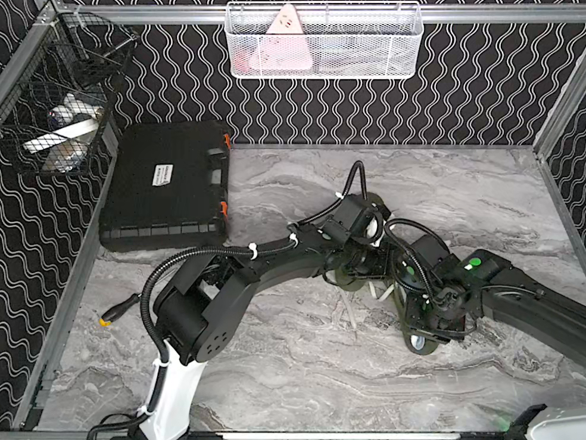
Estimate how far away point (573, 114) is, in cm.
113.1
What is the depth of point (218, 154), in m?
1.130
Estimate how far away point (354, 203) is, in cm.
75.6
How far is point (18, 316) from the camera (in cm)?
84.9
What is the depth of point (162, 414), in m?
0.608
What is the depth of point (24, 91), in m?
0.795
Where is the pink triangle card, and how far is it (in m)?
(270, 52), 0.897 m
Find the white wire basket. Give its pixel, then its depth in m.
(356, 46), 0.966 m
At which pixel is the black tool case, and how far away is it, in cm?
(168, 185), 105.4 cm
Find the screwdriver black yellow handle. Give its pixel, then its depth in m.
(114, 310), 0.915 m
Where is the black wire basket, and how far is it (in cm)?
(52, 110), 85.6 cm
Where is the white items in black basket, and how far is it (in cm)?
(72, 124), 76.1 cm
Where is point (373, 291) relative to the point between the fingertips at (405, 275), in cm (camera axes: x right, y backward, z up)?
-5.7, -5.5, -4.3
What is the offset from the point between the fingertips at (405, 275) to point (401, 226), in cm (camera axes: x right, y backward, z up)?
-2.0, 6.1, 10.3
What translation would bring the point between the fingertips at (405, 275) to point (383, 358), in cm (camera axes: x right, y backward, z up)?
-4.7, 2.3, -15.8
